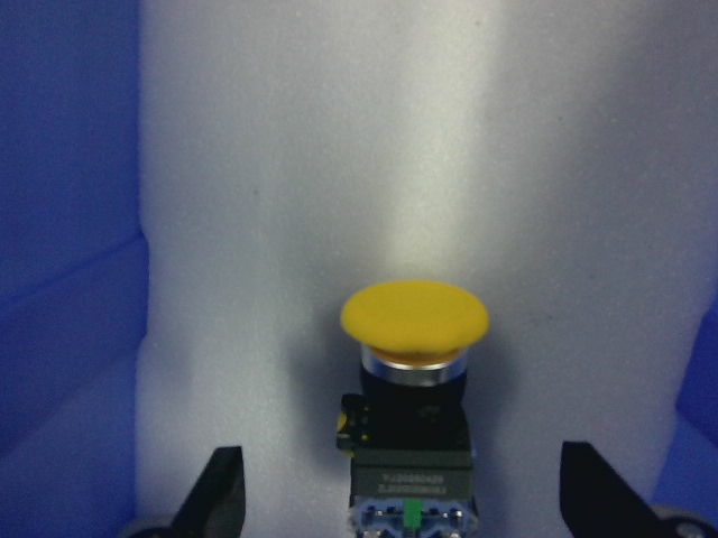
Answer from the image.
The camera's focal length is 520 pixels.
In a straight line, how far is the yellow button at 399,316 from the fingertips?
approx. 4.9 centimetres
